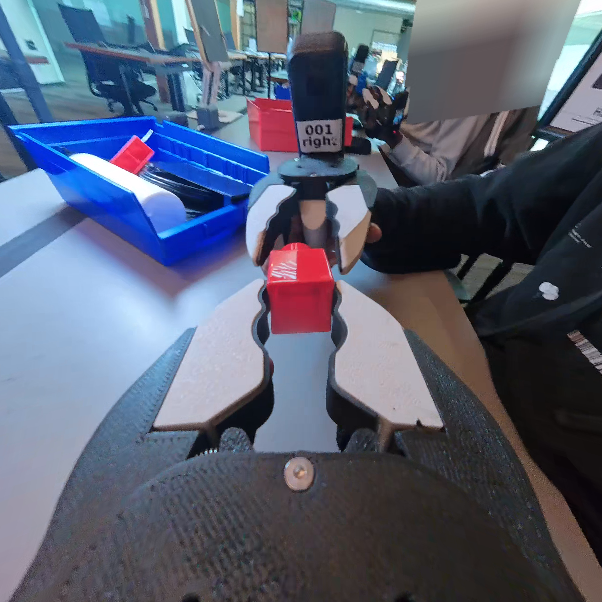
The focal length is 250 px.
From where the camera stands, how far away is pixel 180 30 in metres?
4.886

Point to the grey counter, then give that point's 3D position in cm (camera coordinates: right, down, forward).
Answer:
(97, 325), at (-20.6, 2.5, 25.6)

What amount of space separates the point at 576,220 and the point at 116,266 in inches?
21.27

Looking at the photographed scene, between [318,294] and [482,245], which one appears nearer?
[318,294]

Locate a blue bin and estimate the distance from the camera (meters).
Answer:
[202, 237], 0.341 meters

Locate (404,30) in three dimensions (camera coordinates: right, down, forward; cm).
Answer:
(183.6, -480.7, 449.0)

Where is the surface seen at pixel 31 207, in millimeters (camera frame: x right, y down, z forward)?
(-420, -145, 394)

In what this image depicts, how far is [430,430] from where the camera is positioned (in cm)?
6.2

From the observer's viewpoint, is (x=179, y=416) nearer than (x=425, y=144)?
Yes

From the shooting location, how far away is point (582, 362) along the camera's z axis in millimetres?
216

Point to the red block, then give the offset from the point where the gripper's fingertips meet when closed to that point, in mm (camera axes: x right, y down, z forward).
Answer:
[301,293], offset (0, 6, -26)

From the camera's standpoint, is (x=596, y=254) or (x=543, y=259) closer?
(x=596, y=254)

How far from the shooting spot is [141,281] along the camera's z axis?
0.308m

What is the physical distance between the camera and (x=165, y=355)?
81mm

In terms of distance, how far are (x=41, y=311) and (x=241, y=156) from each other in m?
0.334

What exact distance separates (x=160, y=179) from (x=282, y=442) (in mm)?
358

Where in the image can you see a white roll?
(130, 185)

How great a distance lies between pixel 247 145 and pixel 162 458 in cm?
89.1

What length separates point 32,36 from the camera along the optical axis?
3913mm

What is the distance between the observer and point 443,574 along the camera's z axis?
0.127ft

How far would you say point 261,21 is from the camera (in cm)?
177.1
